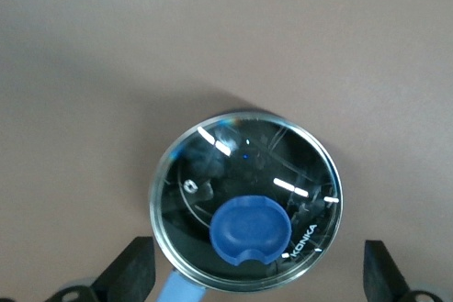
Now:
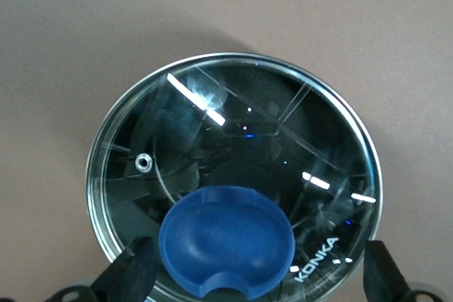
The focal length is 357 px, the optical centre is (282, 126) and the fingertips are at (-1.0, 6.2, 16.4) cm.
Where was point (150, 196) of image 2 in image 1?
[176, 208]
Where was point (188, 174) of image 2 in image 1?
[213, 192]
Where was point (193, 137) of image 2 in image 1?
[221, 168]
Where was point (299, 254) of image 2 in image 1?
[293, 235]
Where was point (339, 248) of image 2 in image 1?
[318, 231]
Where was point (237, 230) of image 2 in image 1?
[256, 222]
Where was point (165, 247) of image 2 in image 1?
[213, 236]
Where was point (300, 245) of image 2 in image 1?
[293, 230]
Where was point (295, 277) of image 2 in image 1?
[292, 250]
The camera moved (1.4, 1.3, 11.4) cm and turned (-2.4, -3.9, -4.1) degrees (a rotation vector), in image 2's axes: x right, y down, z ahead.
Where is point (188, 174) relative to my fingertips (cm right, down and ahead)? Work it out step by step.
Same point in image 1: (213, 192)
Lens distortion: small
Corrected for the turn = (213, 192) rotated by (2.4, 3.9, 4.1) degrees = (234, 172)
Shift in x = 234 − 188 = 46 px
Pixels from centre = 234 − 282 = -48 px
Depth = (focal length × move right − pixels from centre × move ahead) ÷ shift = (357 × 1.4 − (-48) × 11.4) ÷ 46 = (499.8 − (-547.2)) ÷ 46 = 1047 ÷ 46 = 22.8 cm
Right of the camera = (x − centre x) × depth ÷ focal length = (188 − 282) × 22.8 ÷ 357 = -6.0 cm
Down from the camera = (y − centre y) × depth ÷ focal length = (174 − 126) × 22.8 ÷ 357 = 3.1 cm
From the fingertips = (right, down, depth) − fingertips = (-6.0, 3.1, 22.8) − (-1.0, 6.2, 16.4) = (-5.0, -3.1, 6.4) cm
Between the fingers? no
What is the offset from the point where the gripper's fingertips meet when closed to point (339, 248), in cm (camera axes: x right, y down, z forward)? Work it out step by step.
Same point in image 1: (318, 231)
Lens distortion: small
Corrected for the turn = (318, 231) rotated by (2.4, 3.9, 4.1) degrees = (335, 219)
Shift in y = 219 − 248 = -29 px
Pixels from centre = 219 − 126 = 93 px
Depth = (focal length × move down − pixels from centre × move ahead) ÷ shift = (357 × 1.3 − 93 × 11.4) ÷ (-29) = (464.1 − 1060.2) ÷ (-29) = -596.1 ÷ (-29) = 20.6 cm
Right of the camera = (x − centre x) × depth ÷ focal length = (339 − 282) × 20.6 ÷ 357 = 3.3 cm
Down from the camera = (y − centre y) × depth ÷ focal length = (248 − 126) × 20.6 ÷ 357 = 7.0 cm
From the fingertips = (right, down, depth) − fingertips = (3.3, 7.0, 20.6) − (-1.0, 6.2, 16.4) = (4.3, 0.8, 4.2) cm
Between the fingers? no
